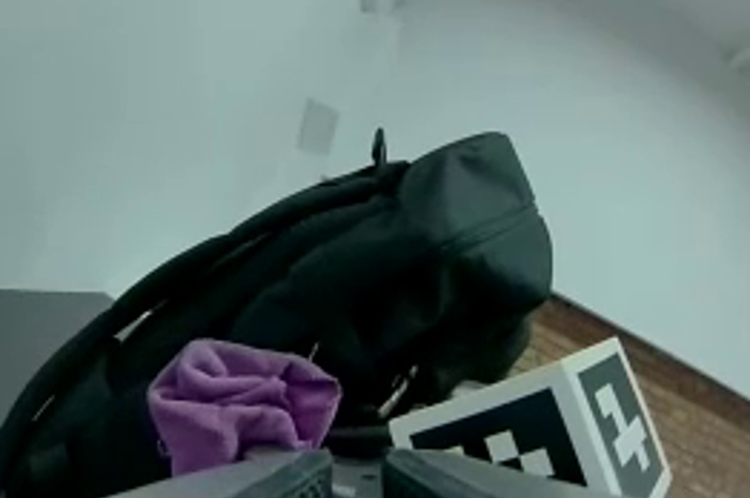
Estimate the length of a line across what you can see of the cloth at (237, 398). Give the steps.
Physical span ≈ 10.6 cm
Opposite edges: (147, 416), (335, 379)
Span in pixels = √((335 - 147)² + (416 - 379)²) = 192 px
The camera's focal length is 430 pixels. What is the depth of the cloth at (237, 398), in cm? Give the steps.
Distance = focal length · physical span / span in pixels = 430 · 10.6 / 192 = 23.7 cm
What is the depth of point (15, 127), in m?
0.55
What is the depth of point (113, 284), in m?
1.00
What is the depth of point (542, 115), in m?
1.85
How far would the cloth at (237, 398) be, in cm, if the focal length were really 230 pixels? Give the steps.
Distance = focal length · physical span / span in pixels = 230 · 10.6 / 192 = 12.7 cm
